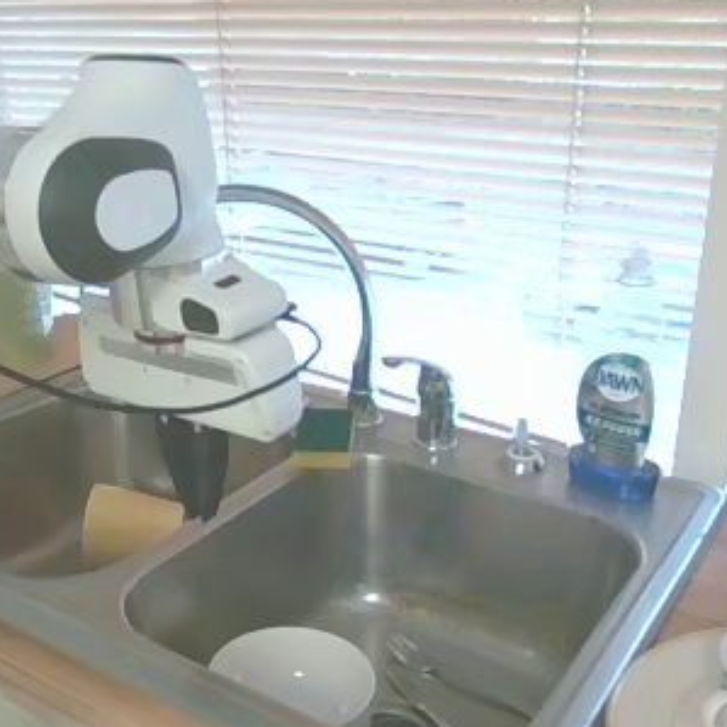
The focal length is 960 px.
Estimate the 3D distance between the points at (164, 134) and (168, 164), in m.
0.03
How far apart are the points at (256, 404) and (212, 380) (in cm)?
4.5
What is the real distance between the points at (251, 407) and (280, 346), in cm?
4.7
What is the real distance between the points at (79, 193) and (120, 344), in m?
0.20
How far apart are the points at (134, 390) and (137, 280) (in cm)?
11.7
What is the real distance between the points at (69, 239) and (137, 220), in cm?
4.6
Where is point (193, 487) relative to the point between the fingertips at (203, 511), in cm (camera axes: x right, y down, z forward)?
-0.7, -2.0, -0.5
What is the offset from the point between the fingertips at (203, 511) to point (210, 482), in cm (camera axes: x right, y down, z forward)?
1.0, -2.5, -3.6
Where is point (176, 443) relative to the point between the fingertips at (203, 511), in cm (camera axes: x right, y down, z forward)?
-1.7, -5.6, -3.3
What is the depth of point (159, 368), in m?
0.71
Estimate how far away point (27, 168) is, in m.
0.55
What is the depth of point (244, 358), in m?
0.64
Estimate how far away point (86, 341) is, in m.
0.76
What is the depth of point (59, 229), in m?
0.54
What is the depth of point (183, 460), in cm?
76.1
